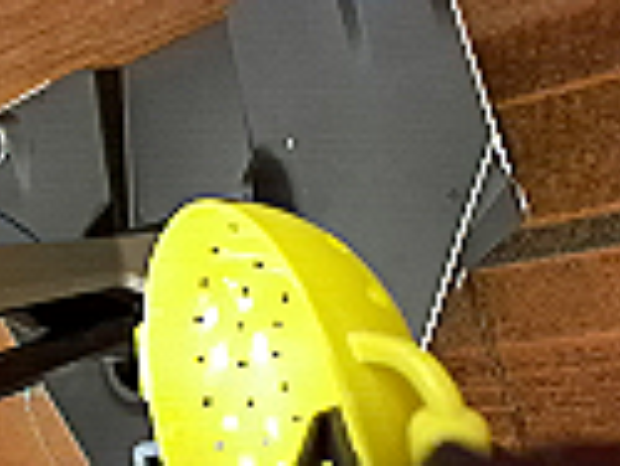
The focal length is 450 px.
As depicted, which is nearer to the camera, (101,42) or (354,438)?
(354,438)

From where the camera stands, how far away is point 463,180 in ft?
1.273

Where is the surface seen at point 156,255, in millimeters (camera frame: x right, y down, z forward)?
(-63, 9, 186)

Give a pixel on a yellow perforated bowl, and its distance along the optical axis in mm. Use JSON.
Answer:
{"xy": [265, 359], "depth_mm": 188}

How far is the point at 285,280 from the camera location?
18.1 centimetres

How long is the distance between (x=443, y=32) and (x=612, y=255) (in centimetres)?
39.1

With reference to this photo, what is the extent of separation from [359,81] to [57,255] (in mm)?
304

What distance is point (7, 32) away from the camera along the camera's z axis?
0.942 m

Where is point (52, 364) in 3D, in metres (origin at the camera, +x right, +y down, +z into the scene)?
(-0.142, 0.073, 0.250)

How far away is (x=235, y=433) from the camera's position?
0.613 ft

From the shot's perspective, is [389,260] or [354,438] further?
[389,260]

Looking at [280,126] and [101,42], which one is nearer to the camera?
[280,126]

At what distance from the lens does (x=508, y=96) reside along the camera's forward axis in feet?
1.834

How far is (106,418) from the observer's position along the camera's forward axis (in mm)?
522

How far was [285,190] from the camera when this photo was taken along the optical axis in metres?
0.452

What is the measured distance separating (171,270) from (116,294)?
0.537 ft

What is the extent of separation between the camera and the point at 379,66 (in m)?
0.428

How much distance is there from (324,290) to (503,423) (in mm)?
687
